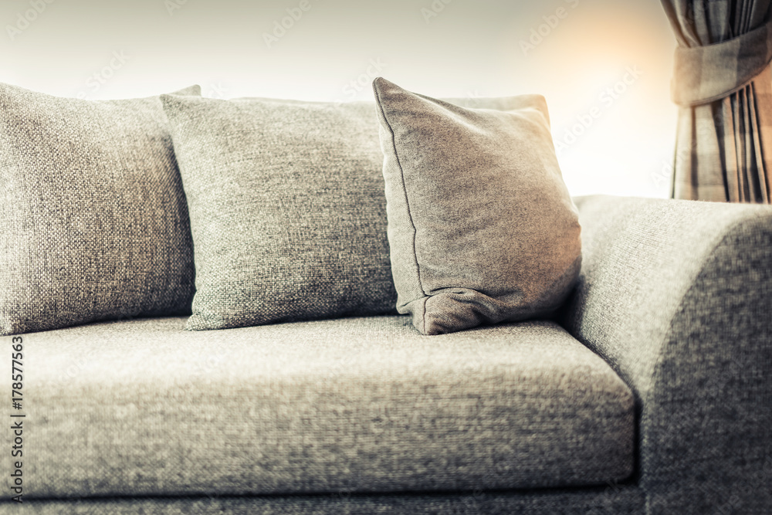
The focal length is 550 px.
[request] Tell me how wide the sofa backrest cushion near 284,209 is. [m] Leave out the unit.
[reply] 0.467
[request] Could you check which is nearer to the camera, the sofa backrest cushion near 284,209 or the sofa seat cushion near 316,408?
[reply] sofa seat cushion
